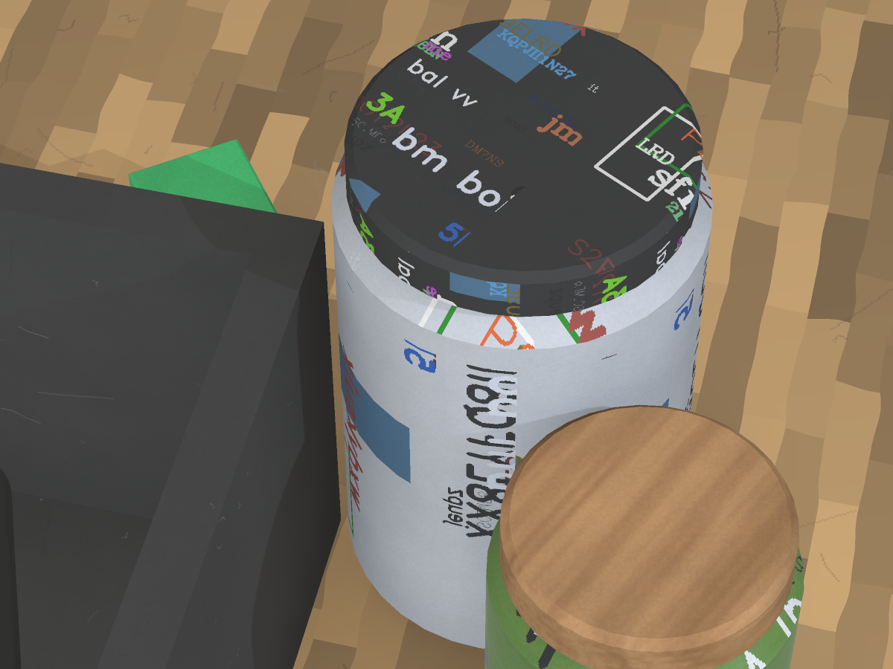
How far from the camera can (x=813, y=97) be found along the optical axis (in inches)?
32.27

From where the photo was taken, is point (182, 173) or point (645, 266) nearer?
point (645, 266)

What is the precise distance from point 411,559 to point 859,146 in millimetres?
215

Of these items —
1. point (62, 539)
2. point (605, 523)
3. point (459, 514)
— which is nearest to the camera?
point (605, 523)

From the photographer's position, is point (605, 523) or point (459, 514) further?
point (459, 514)

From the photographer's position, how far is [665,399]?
2.091 ft

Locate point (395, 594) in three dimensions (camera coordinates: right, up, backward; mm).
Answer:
(-13, -66, -695)

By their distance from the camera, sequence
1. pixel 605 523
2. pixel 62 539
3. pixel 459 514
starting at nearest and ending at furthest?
1. pixel 605 523
2. pixel 459 514
3. pixel 62 539

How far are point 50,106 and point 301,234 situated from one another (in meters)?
0.212

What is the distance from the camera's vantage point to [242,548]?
60.9 cm

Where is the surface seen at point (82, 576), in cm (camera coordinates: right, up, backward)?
(-9.4, -6.2, -71.1)

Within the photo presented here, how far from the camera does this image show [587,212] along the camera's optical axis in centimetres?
59.4

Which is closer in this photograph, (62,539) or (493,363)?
(493,363)

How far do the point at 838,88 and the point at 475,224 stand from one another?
25.9 centimetres

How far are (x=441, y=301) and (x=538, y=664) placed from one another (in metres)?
0.081

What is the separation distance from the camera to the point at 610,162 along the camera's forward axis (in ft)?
1.979

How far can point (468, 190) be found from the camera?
59.8cm

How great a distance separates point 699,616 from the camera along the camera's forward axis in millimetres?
576

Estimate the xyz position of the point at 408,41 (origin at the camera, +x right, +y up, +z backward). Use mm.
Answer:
(-11, 89, -834)

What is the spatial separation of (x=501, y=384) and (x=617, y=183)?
0.168ft

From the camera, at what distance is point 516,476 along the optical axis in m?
0.599

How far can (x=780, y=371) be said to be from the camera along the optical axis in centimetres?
75.5

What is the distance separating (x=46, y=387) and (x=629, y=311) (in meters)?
0.165
